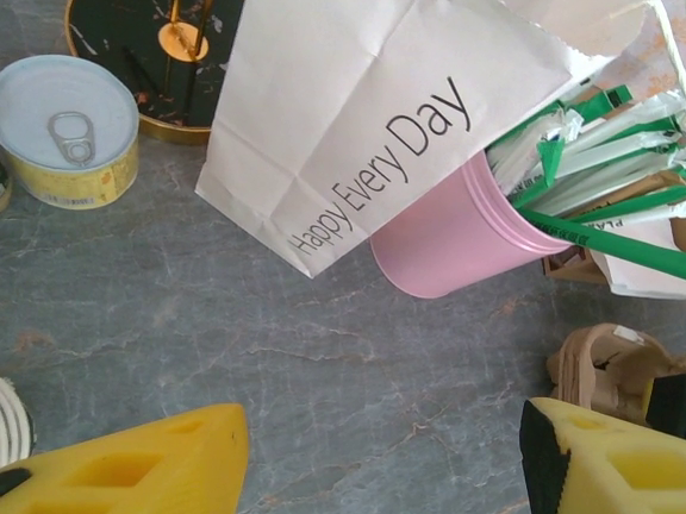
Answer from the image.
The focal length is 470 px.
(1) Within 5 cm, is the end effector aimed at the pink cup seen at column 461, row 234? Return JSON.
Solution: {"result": false}
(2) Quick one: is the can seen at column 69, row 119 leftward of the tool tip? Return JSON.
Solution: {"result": true}
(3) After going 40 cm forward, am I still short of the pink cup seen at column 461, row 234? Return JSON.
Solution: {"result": false}
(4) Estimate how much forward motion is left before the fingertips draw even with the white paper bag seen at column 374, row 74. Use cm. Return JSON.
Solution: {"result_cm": 13}
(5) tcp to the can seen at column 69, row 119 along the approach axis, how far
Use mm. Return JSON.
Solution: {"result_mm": 203}
